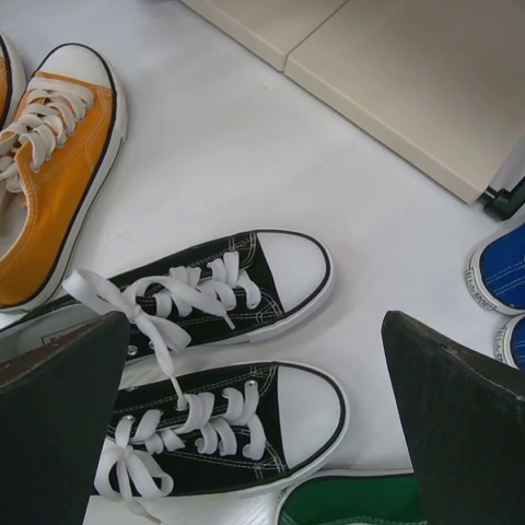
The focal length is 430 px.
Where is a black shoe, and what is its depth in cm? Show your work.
Location: (251, 427)
Edges: (204, 371), (231, 492)
Size in pixels = sqrt((231 - 204)^2 + (492 - 371)^2) = 124 px
True size: about 8.0 cm
Distance = focal length * true size / size in pixels = 430 * 8.0 / 124 = 27.7 cm
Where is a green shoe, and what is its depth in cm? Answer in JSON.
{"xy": [336, 497], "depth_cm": 28.0}
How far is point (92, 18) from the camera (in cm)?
44.4
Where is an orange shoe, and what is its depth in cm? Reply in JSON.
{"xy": [42, 174], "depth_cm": 31.7}
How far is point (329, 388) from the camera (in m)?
0.303
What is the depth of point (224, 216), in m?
0.383
